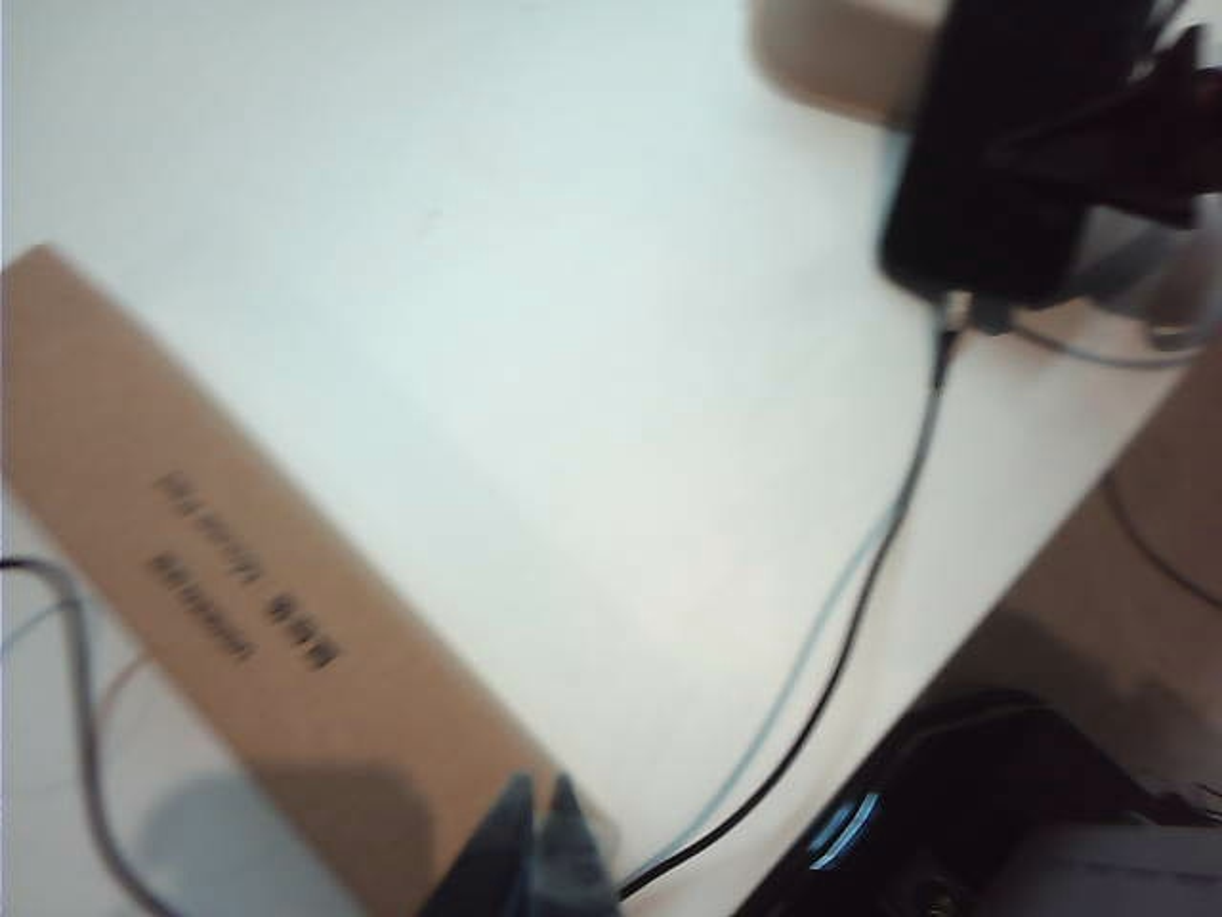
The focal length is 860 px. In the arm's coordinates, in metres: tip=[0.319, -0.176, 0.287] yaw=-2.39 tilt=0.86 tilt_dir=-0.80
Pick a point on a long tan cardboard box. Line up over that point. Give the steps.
Long tan cardboard box: pixel (358, 721)
Going straight down, the gripper lands at: (610, 789)
Gap right in the picture ≈ -0.079 m
Gap up in the picture ≈ 0.019 m
Picture right, in the arm's axes = (cos(yaw), sin(yaw)) = (cos(-2.39), sin(-2.39)) = (-0.731, -0.683)
Picture up, in the arm's axes = (-sin(yaw), cos(yaw)) = (0.683, -0.731)
Move = gap right × picture right + gap up × picture up = -0.079 × (-0.731, -0.683) + 0.019 × (0.683, -0.731) = (0.071, 0.040) m
Goal = tip + move = (0.319, -0.176) + (0.071, 0.040) = (0.390, -0.136) m
Length of the move = √(0.071² + 0.040²) = 0.081 m
Already lined up (within 0.02 m)? 0.081 ≥ 0.02, so no
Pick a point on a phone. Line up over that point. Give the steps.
Phone: pixel (1020, 65)
Going straight down, the gripper lands at: (610, 789)
Gap right in the picture ≈ 0.170 m
Gap up in the picture ≈ 0.297 m
Picture right, in the arm's axes = (cos(yaw), sin(yaw)) = (cos(-2.39), sin(-2.39)) = (-0.731, -0.683)
Picture up, in the arm's axes = (-sin(yaw), cos(yaw)) = (0.683, -0.731)
Move = gap right × picture right + gap up × picture up = 0.170 × (-0.731, -0.683) + 0.297 × (0.683, -0.731) = (0.079, -0.333) m
Goal = tip + move = (0.319, -0.176) + (0.079, -0.333) = (0.398, -0.509) m
Length of the move = √(0.079² + (-0.333)²) = 0.342 m
Already lined up (within 0.02 m)? 0.342 ≥ 0.02, so no
